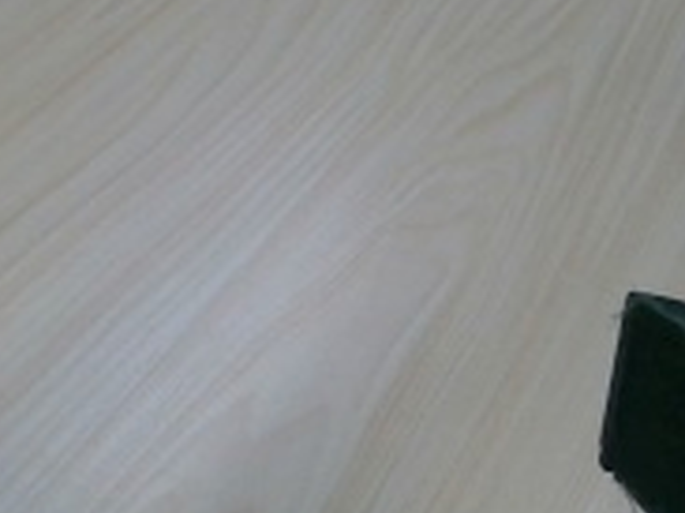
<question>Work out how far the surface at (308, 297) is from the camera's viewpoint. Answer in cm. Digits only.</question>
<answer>28.8</answer>
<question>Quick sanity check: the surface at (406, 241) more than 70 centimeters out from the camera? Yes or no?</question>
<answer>no</answer>
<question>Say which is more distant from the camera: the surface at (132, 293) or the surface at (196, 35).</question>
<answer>surface at (196, 35)</answer>
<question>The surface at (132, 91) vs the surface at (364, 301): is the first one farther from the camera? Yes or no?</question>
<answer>yes</answer>
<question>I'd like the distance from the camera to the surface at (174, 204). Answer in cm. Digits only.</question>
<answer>30.5</answer>
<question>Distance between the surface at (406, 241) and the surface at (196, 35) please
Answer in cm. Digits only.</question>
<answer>14.1</answer>
